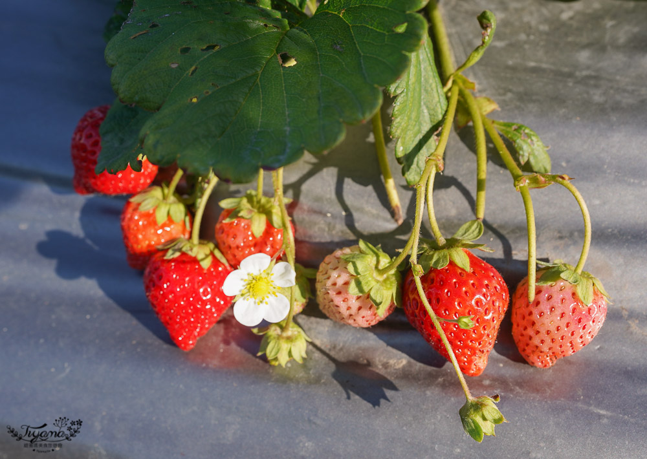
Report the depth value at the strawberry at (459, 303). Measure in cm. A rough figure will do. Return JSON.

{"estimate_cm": 19}

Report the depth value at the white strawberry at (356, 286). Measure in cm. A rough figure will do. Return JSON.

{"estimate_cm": 19}

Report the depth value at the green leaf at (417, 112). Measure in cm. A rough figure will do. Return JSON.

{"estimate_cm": 20}

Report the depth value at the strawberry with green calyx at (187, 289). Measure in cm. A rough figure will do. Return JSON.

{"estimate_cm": 21}

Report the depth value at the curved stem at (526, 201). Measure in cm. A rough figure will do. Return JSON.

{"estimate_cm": 19}

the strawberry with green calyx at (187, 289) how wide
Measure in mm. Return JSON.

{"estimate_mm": 31}

